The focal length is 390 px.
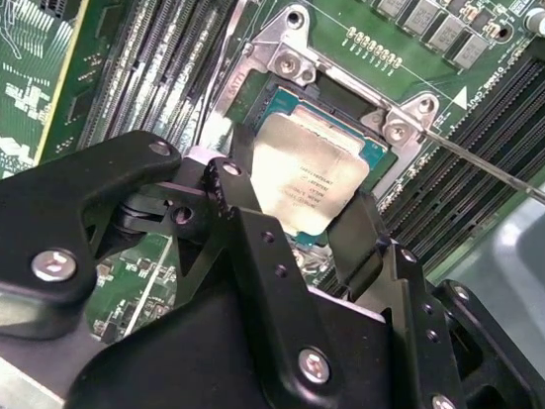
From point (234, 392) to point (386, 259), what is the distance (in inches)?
2.96

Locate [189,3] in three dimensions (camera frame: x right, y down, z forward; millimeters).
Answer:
(-27, -65, 125)

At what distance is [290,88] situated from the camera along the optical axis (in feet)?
0.449

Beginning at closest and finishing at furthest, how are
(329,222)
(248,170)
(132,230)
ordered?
(132,230)
(248,170)
(329,222)

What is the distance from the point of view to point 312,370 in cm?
6.3

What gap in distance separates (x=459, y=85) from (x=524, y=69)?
0.021 meters

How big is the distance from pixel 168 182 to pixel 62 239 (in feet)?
0.137

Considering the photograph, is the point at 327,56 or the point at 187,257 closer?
the point at 187,257

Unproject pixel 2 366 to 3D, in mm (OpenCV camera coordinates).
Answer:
(-38, 23, 56)

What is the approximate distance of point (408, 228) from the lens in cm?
17.0

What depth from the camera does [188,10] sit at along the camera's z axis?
0.415 ft

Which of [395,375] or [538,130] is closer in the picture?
[395,375]

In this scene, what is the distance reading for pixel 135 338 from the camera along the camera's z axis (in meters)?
0.064

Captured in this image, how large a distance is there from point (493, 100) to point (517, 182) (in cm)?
3.5

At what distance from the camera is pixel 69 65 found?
0.106 metres

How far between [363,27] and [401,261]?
0.254ft

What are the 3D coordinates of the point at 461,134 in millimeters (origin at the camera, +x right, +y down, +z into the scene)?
(72, -27, 147)

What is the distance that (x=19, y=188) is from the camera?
7.2 cm

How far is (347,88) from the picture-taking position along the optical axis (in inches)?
5.45

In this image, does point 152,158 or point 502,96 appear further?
point 502,96

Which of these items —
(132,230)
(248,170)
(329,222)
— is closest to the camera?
(132,230)

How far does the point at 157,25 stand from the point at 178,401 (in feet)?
0.383

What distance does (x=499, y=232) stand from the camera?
0.554 feet
